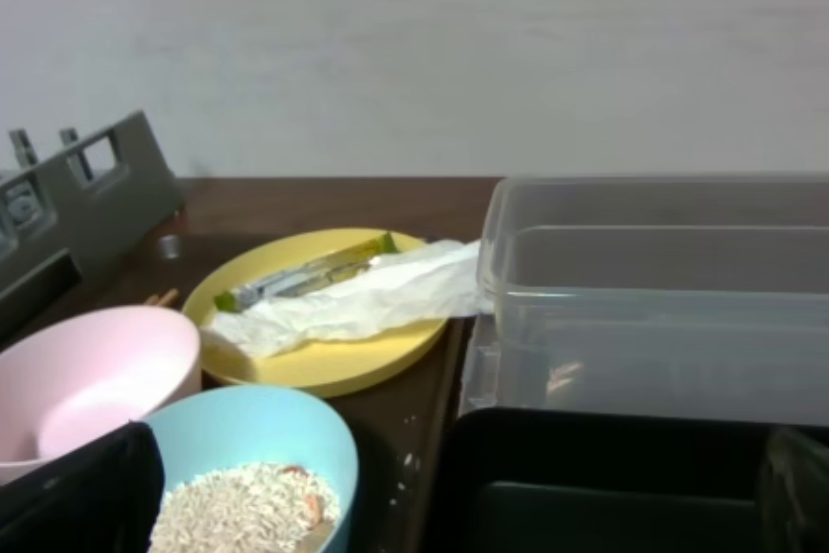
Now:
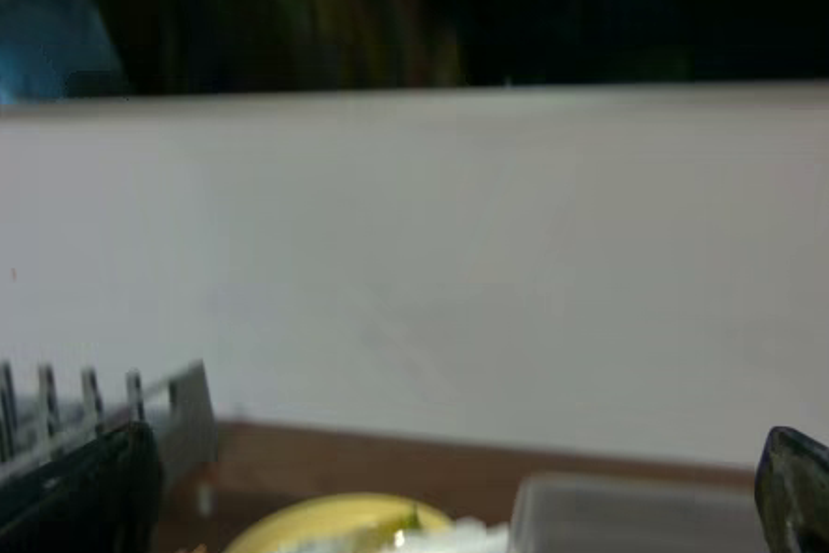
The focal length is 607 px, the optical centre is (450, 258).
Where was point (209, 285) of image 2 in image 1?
[135, 24]
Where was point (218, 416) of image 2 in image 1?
[178, 170]
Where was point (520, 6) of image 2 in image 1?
out of view
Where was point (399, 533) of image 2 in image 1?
[375, 257]
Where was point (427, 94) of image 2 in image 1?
out of view
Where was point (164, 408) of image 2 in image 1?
[108, 157]
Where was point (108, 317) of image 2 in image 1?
[31, 74]
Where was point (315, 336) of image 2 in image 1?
[266, 73]
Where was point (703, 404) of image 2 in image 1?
[694, 115]
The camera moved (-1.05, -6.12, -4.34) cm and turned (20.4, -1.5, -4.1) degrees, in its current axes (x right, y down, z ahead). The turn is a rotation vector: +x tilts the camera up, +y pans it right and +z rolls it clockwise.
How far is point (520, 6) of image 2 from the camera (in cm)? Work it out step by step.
Match in image 1: out of view, so can't triangulate
Estimated depth ≈ 62.3 cm
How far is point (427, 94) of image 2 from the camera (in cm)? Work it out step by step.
Match in image 1: out of view, so can't triangulate
Estimated depth ≈ 62.8 cm
